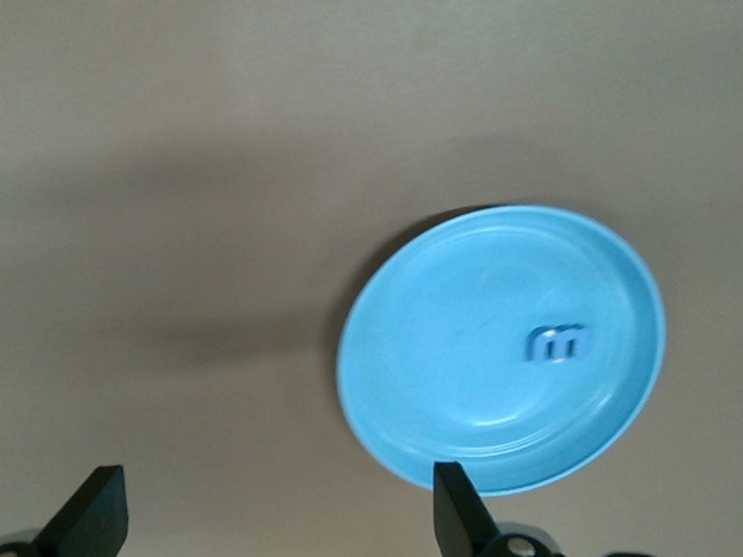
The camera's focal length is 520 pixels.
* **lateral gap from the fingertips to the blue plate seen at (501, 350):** 13.3 cm right
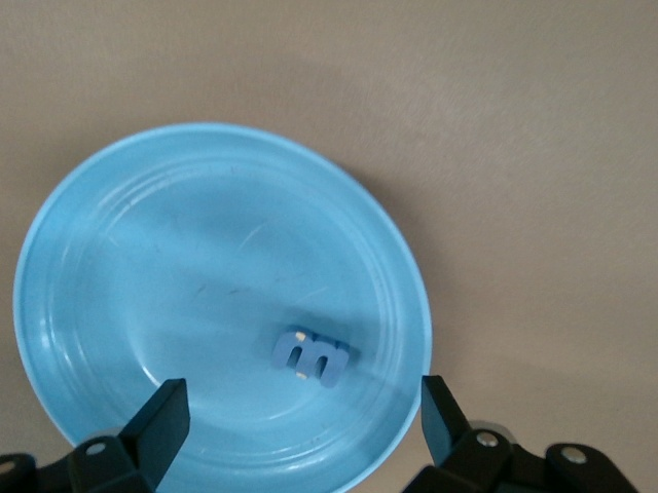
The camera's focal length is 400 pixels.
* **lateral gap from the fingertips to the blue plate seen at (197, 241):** 5.5 cm left
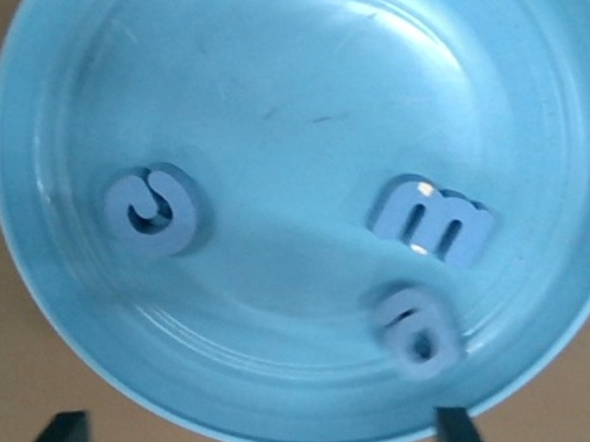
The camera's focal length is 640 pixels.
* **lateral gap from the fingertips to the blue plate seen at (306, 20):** 1.2 cm right
